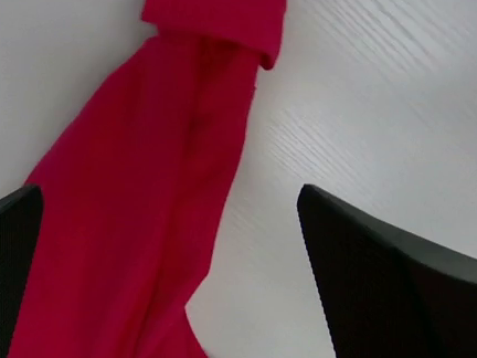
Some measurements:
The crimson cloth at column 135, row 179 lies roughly fourteen centimetres from the fingertips.
